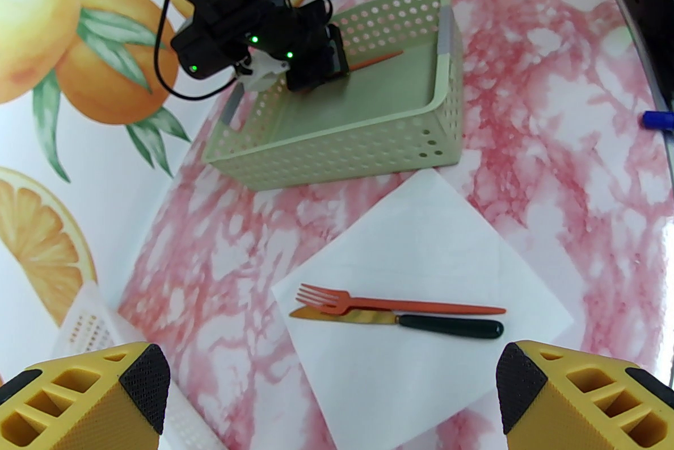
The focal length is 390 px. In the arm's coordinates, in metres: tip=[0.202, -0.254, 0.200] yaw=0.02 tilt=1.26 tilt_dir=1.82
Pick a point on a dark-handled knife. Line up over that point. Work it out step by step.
Dark-handled knife: pixel (408, 323)
Going straight down, the gripper lands at: (474, 400)
Offset right in the picture ≈ -0.040 m
Offset up in the picture ≈ 0.071 m
Picture right, in the arm's axes = (cos(yaw), sin(yaw)) = (cos(0.02), sin(0.02)) = (1.000, 0.020)
Picture up, in the arm's axes = (-sin(yaw), cos(yaw)) = (-0.020, 1.000)
Move = offset right · picture right + offset up · picture up = -0.040 · (1.000, 0.020) + 0.071 · (-0.020, 1.000) = (-0.041, 0.070) m
Goal = tip + move = (0.202, -0.254) + (-0.041, 0.070) = (0.161, -0.184) m
Length of the move = √((-0.041)² + 0.070²) = 0.081 m
Lined up to begin with (within 0.02 m)? 0.081 ≥ 0.02, so no
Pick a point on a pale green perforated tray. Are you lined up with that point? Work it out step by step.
Pale green perforated tray: pixel (340, 145)
Going straight down, the gripper lands at: (474, 400)
Offset right in the picture ≈ -0.058 m
Offset up in the picture ≈ 0.226 m
Picture right, in the arm's axes = (cos(yaw), sin(yaw)) = (cos(0.02), sin(0.02)) = (1.000, 0.020)
Picture up, in the arm's axes = (-sin(yaw), cos(yaw)) = (-0.020, 1.000)
Move = offset right · picture right + offset up · picture up = -0.058 · (1.000, 0.020) + 0.226 · (-0.020, 1.000) = (-0.063, 0.225) m
Goal = tip + move = (0.202, -0.254) + (-0.063, 0.225) = (0.139, -0.029) m
Length of the move = √((-0.063)² + 0.225²) = 0.234 m
Lined up (within 0.02 m)? 0.234 ≥ 0.02, so no
